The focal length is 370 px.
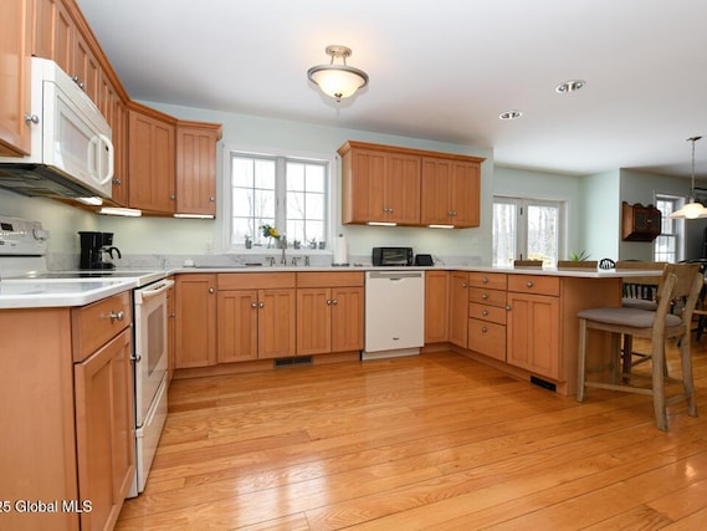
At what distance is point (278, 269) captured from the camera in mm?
3136

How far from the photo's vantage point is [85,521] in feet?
3.28

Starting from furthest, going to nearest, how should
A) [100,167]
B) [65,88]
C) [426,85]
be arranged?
[426,85]
[100,167]
[65,88]

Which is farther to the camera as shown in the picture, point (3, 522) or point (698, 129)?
point (698, 129)

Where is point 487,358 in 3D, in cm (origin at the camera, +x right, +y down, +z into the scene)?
(124, 86, 334)

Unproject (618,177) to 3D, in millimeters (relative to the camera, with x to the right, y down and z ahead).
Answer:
(4213, -1402, 5728)

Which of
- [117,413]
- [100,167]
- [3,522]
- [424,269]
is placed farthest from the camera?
[424,269]

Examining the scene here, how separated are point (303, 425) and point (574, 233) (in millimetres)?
6011

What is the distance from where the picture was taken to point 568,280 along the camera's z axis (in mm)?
2506

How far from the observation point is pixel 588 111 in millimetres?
3594

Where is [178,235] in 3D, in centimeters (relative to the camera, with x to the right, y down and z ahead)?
(-165, -28, 349)

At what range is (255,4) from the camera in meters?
2.11

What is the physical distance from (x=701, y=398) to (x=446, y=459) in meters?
2.11

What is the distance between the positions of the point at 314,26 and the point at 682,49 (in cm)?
253

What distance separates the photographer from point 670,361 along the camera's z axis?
3.36 metres

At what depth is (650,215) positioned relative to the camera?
568cm

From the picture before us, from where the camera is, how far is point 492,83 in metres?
3.05

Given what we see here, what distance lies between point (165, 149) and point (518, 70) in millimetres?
2925

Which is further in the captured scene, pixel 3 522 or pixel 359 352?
pixel 359 352

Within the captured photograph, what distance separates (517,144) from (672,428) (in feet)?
11.8

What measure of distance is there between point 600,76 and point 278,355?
350cm

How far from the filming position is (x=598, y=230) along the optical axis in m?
6.00

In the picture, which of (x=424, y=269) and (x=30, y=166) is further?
(x=424, y=269)
